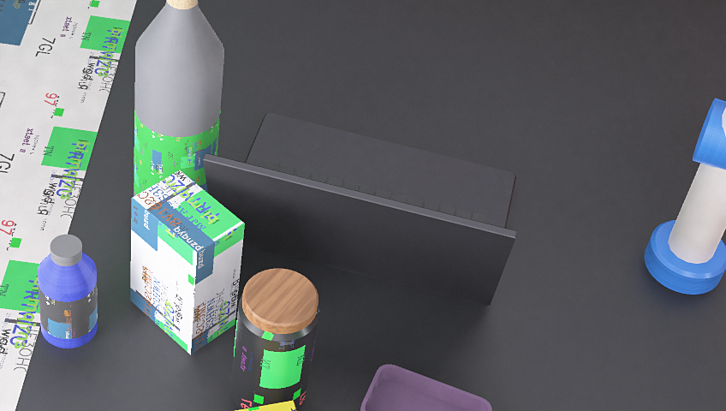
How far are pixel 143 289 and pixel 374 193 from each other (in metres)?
0.312

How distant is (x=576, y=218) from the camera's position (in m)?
1.588

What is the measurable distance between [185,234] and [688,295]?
23.34 inches

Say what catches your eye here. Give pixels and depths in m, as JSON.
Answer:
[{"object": "bottle", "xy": [68, 294], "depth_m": 1.304}, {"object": "box", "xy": [185, 260], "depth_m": 1.289}]

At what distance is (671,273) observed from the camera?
150.8 cm

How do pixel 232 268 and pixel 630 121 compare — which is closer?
pixel 232 268

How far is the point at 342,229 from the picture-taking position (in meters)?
1.379

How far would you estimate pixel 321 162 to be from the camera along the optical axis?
1.581m

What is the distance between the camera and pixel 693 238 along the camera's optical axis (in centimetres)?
148.7

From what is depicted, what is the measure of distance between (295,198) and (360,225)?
0.073m

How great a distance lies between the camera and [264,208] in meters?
1.382

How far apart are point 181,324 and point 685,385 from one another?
53.4 centimetres

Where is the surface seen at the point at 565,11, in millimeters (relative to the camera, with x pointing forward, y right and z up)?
(1869, 280, 268)

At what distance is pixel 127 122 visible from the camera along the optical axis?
1.602 meters

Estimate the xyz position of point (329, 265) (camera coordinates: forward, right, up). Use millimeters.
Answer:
(1481, -37, -66)

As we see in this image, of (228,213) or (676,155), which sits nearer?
(228,213)

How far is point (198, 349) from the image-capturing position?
1.383m

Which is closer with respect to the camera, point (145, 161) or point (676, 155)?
point (145, 161)
